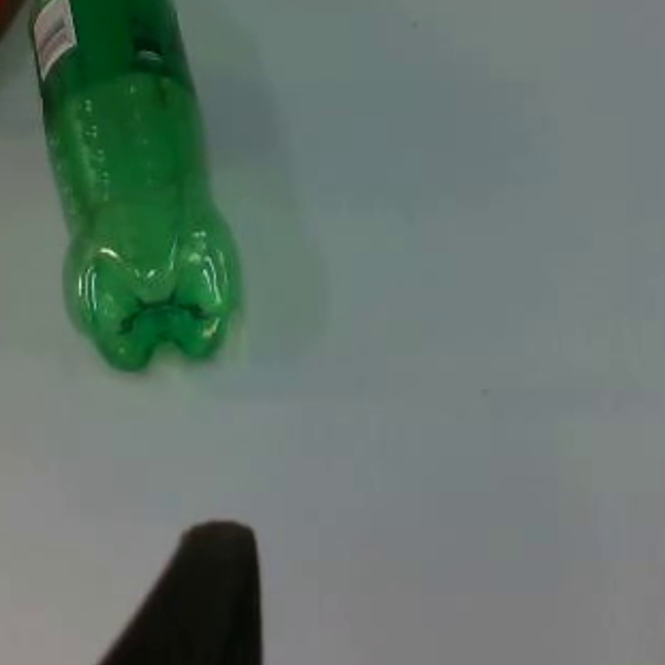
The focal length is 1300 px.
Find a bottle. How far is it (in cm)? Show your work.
Location: (150, 276)
Endpoints: (46, 138), (199, 118)
Size in pixels = √((199 - 46)² + (138 - 118)²) = 154 px
Real size ≈ 5.8 cm
Distance from the camera = focal length × real size / size in pixels = 1300 × 5.8 / 154 = 49.0 cm
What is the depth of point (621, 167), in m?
0.537
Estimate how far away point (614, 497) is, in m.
0.440
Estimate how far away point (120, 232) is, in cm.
45.4
